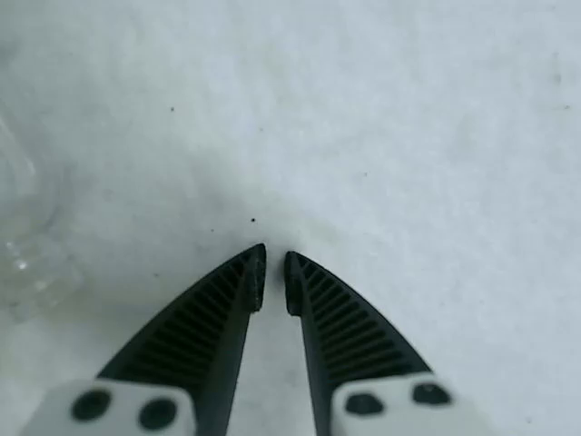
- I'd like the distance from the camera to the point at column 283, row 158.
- 13.5 cm
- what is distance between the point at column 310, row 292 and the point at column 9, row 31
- 11.9 cm
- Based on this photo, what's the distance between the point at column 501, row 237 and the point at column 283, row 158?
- 8.2 cm
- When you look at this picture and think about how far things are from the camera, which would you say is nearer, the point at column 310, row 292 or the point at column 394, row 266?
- The point at column 310, row 292
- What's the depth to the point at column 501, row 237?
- 14.6 cm
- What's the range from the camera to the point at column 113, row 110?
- 12.9 cm
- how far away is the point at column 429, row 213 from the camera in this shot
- 14.2 cm
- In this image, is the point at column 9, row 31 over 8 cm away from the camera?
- Yes
